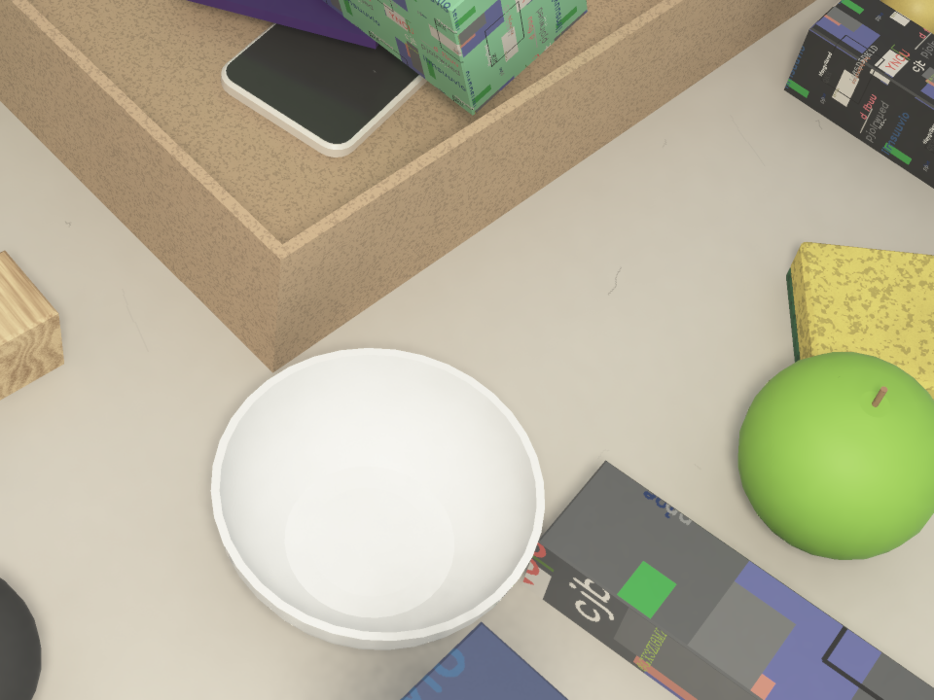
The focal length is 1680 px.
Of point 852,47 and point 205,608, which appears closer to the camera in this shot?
point 205,608

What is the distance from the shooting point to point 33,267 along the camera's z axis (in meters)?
0.69

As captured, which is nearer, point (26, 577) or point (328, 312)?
point (26, 577)

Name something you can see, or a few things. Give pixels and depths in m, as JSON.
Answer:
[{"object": "bowl", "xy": [377, 498], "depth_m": 0.643}]

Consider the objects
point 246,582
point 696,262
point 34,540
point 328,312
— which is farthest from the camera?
point 696,262

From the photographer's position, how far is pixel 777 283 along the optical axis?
2.411 feet

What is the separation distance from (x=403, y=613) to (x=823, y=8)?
1.316 feet

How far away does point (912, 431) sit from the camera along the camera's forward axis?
0.61 m

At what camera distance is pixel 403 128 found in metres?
0.75

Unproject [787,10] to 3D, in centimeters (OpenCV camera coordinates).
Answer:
(15.6, -16.6, 82.0)

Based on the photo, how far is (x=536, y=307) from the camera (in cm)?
71.0

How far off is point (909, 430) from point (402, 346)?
0.20m

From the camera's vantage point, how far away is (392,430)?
649 mm

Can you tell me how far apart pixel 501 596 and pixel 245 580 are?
0.09 meters

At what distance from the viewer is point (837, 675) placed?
23.28 inches

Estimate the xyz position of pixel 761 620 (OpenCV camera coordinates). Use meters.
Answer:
(0.105, 0.096, 0.599)

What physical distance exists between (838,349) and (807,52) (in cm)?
16.4

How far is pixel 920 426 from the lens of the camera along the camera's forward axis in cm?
61.5
